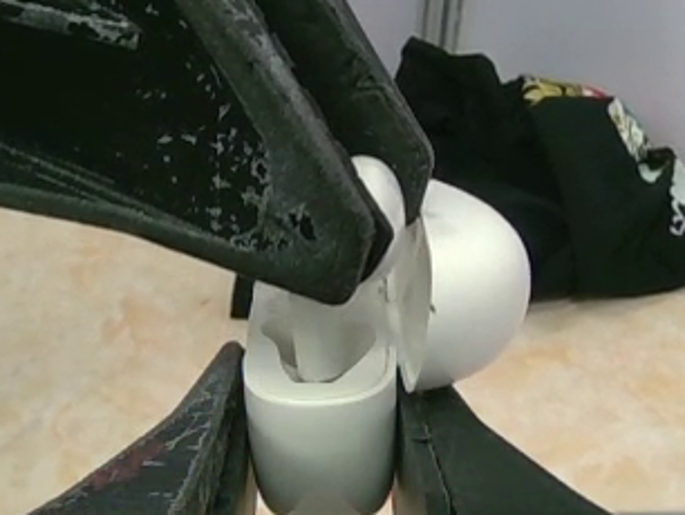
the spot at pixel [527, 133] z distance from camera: 64.9 cm
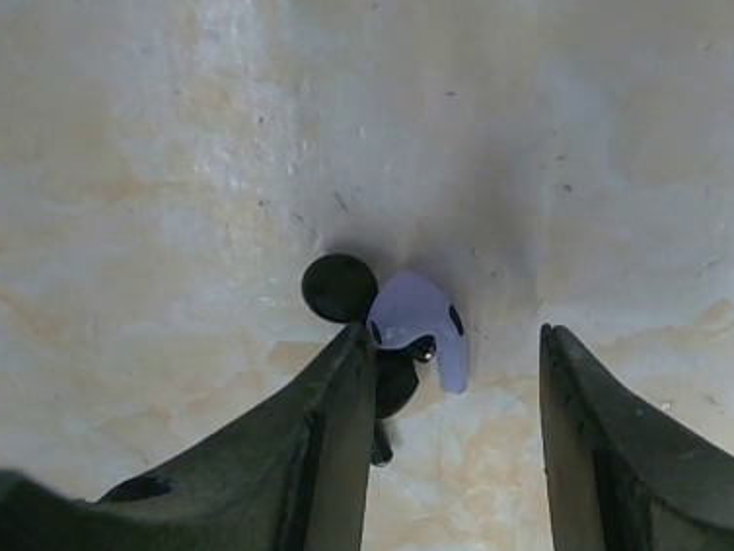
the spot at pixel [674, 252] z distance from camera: 14.6 cm
